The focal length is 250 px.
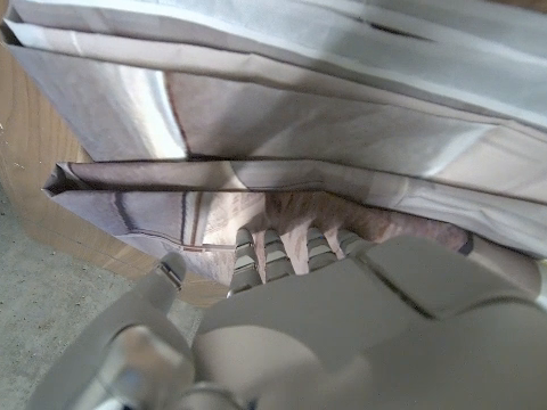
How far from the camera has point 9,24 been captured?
10.5 cm

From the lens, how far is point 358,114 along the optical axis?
0.455 feet

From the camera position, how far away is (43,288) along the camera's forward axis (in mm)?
730

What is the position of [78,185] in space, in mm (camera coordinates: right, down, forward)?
(-181, -17, 213)

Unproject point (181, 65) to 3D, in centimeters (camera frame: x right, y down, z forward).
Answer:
(-4.6, -6.3, 12.2)

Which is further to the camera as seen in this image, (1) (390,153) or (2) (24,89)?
(2) (24,89)

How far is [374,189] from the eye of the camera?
0.17 metres

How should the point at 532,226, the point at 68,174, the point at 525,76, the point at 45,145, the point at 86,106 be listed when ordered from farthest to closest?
the point at 45,145, the point at 68,174, the point at 532,226, the point at 86,106, the point at 525,76

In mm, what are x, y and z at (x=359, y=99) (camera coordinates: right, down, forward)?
(41, -47, 132)

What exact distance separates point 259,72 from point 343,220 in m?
0.10

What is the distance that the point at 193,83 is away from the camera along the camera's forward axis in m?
0.13

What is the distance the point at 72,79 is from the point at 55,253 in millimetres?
943

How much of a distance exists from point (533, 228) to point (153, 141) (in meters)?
0.24

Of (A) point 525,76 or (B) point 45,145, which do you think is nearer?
(A) point 525,76

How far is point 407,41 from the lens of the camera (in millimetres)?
111

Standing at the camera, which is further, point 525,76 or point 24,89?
point 24,89

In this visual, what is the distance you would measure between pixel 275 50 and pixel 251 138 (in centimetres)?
5.2

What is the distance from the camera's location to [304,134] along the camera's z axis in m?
0.15

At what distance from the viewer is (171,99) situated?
13.4cm

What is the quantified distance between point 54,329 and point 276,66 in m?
1.02

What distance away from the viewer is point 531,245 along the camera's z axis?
18.3cm

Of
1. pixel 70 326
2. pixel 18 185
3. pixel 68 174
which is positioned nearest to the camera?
pixel 68 174

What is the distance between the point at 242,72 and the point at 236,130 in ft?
0.11
